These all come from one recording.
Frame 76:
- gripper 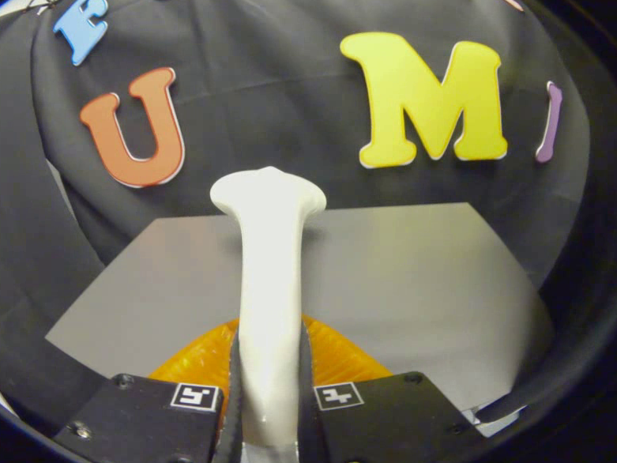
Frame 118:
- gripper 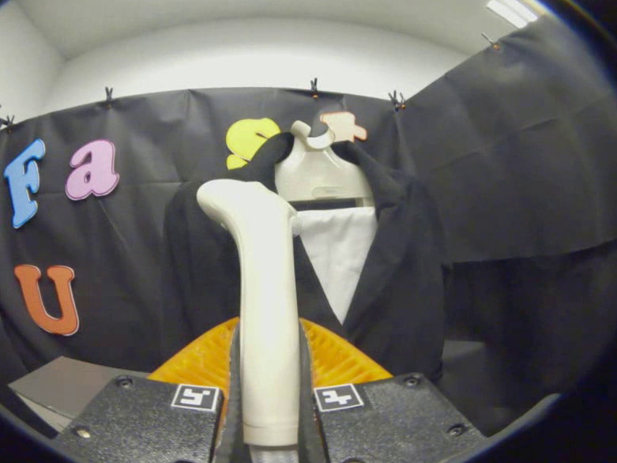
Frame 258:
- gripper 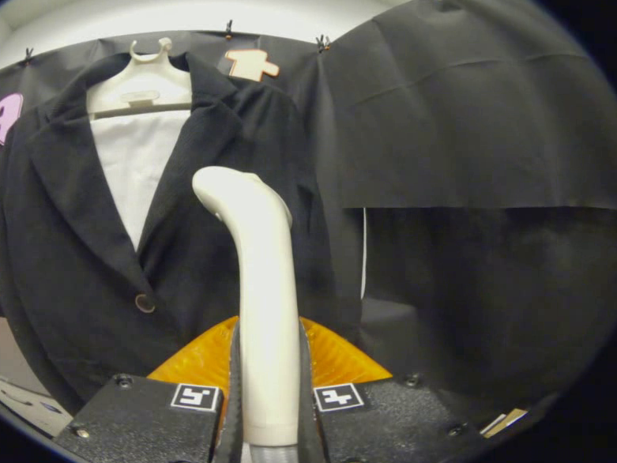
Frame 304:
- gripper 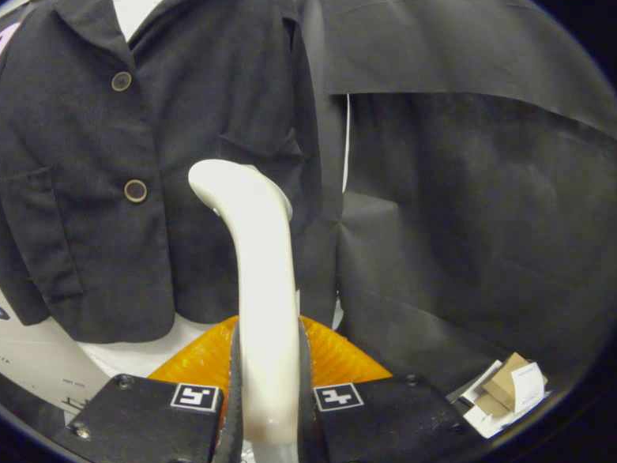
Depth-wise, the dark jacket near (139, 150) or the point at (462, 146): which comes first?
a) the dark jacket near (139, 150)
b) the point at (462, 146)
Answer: a
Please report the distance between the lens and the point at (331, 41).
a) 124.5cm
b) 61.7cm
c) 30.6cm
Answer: b
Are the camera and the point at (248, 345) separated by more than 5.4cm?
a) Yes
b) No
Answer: a
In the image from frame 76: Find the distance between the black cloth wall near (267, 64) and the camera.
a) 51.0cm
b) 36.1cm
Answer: b
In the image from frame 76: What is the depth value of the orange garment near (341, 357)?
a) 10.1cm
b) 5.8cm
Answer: a
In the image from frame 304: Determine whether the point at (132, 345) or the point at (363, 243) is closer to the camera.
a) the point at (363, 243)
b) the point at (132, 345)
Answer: b
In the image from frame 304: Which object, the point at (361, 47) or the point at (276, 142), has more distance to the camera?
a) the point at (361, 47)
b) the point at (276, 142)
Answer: a
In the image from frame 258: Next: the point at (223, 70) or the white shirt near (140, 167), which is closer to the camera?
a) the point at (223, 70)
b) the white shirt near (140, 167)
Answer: b
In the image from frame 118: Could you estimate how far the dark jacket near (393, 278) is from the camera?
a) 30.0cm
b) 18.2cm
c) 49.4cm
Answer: a
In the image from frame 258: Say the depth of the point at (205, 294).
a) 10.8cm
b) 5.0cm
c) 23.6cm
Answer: c
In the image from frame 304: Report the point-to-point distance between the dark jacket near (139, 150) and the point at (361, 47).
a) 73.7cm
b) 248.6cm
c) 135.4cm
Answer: a
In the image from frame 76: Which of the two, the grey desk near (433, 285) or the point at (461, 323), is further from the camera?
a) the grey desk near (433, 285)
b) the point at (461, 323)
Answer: a
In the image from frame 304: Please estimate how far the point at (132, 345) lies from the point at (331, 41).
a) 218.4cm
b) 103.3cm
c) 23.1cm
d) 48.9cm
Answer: b
